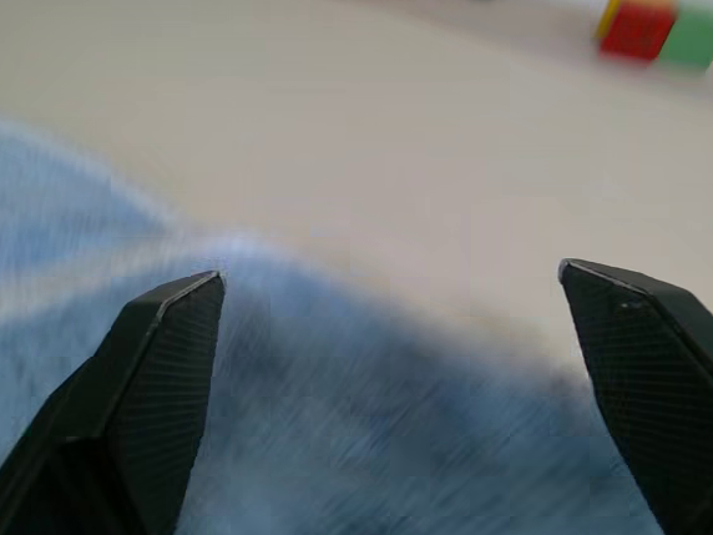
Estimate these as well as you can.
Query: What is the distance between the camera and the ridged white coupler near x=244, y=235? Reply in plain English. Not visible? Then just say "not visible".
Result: not visible
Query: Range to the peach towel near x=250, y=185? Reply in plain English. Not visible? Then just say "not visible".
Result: not visible
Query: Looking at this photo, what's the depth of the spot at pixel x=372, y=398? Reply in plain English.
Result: Close to 11.9 cm.
